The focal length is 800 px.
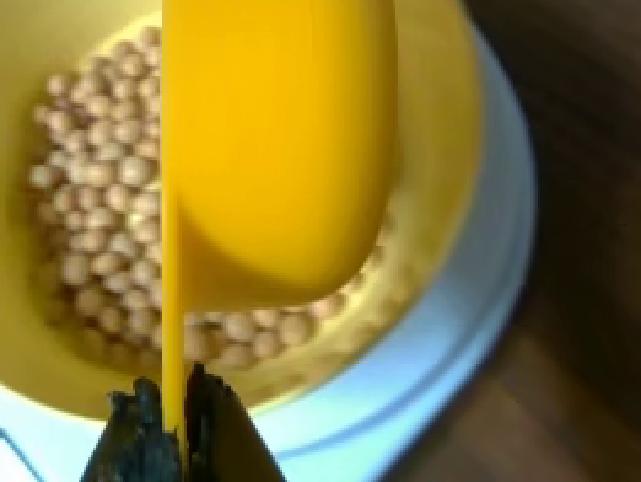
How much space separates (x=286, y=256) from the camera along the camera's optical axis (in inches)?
3.98

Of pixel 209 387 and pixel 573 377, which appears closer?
pixel 209 387

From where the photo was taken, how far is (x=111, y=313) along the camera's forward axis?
17.3cm

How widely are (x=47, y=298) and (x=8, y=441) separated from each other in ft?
0.149

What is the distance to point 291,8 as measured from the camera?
3.85 inches

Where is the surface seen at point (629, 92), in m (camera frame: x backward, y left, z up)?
(-0.231, -0.081, 0.040)

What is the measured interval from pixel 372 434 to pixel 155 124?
8.6cm

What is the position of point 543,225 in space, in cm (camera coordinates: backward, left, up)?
(-22.2, -5.6, 0.5)

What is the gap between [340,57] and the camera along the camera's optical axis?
0.099 m

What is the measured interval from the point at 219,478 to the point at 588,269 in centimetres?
16.4

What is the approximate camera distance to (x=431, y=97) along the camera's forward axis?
15.0 cm

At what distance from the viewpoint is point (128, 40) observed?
7.64 inches

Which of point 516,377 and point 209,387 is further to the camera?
point 516,377

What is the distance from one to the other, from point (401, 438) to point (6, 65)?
125 mm

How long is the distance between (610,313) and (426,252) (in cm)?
9.1

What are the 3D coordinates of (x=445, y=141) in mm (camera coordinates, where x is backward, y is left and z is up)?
(-146, -21, 18)

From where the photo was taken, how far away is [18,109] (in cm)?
18.3

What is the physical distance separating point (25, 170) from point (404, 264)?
9.5cm

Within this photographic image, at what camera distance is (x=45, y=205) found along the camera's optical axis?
18.3 cm

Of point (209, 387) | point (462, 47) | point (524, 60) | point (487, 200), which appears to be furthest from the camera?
point (524, 60)

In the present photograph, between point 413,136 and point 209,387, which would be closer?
point 209,387

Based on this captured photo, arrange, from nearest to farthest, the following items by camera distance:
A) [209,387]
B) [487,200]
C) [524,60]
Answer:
1. [209,387]
2. [487,200]
3. [524,60]

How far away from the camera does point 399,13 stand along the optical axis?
155 mm
